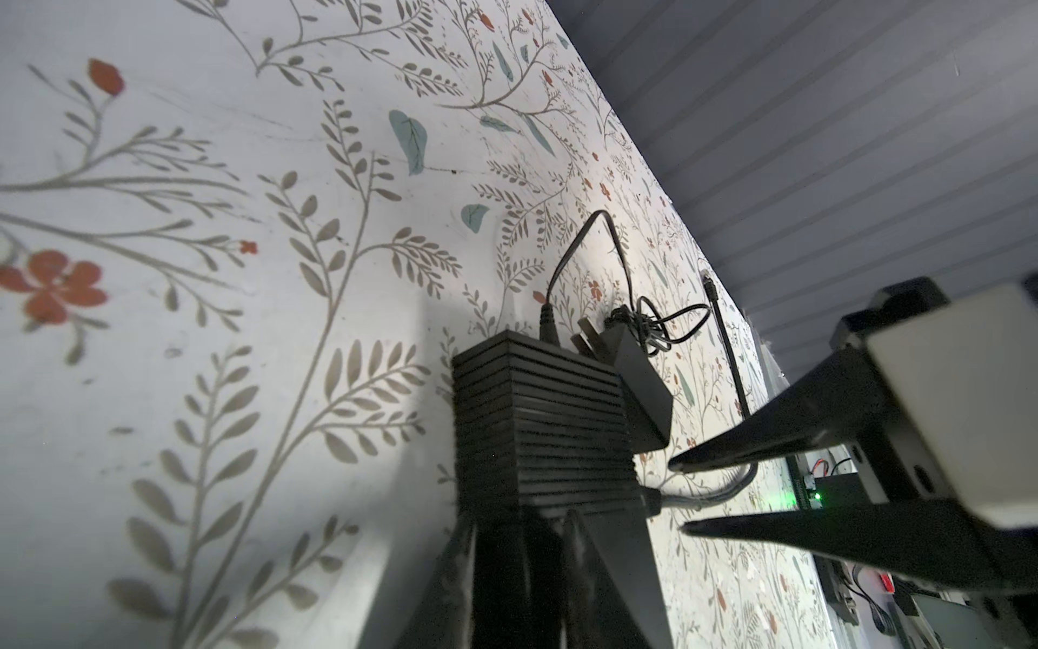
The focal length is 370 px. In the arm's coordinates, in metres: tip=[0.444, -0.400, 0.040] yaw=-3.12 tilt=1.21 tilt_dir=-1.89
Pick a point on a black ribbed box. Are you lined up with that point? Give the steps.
Black ribbed box: at (542, 438)
Where the gripper would land if lowered straight down: (516, 535)
Offset right in the image ≈ 0.007 m
Offset up in the image ≈ 0.024 m
Image right, in the arm's axes = (cos(yaw), sin(yaw)) = (cos(-3.12), sin(-3.12)) = (-1.000, -0.022)
Image up, in the arm's axes = (-sin(yaw), cos(yaw)) = (0.022, -1.000)
Move = offset right · image right + offset up · image up = 0.007 · (-1.000, -0.022) + 0.024 · (0.022, -1.000) = (-0.006, -0.024) m
Target = tip + move = (0.444, -0.400) + (-0.006, -0.024) = (0.438, -0.424) m
Length of the move = √((-0.006)² + (-0.024)²) = 0.025 m
Lined up (within 0.02 m)? 0.025 ≥ 0.02, so no
